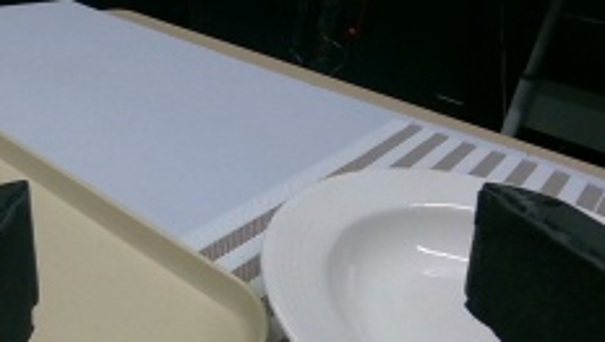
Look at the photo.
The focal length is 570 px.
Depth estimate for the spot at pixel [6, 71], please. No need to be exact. ~48 centimeters
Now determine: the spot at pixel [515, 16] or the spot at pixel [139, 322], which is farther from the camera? the spot at pixel [515, 16]
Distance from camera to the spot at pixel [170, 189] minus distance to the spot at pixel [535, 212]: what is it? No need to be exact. ~26 centimeters
